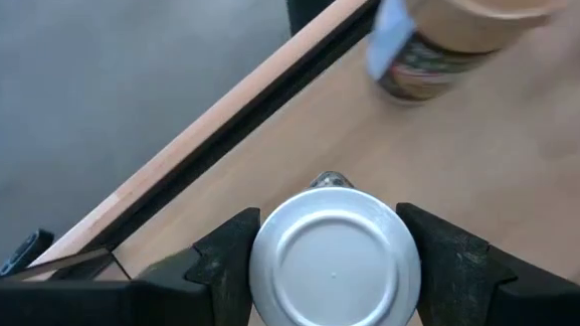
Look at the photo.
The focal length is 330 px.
z offset the surface at (560, 119) from the white-lid jar at (334, 260) (millimeters): 117
the surface at (370, 301) ↔ the white-lid jar at (334, 260) distance (millimeters): 14
depth excess of the surface at (150, 99) over the surface at (429, 257) (millimeters): 1047
Distance (the surface at (332, 146), the surface at (310, 124)) (millimeters): 21
the surface at (427, 34) depth (millimeters): 125
the surface at (310, 124) vs the surface at (370, 301) closest: surface at (370, 301)
the surface at (332, 146) camera range (millimeters): 215
the surface at (427, 34) distance from the surface at (429, 257) (millimeters): 88
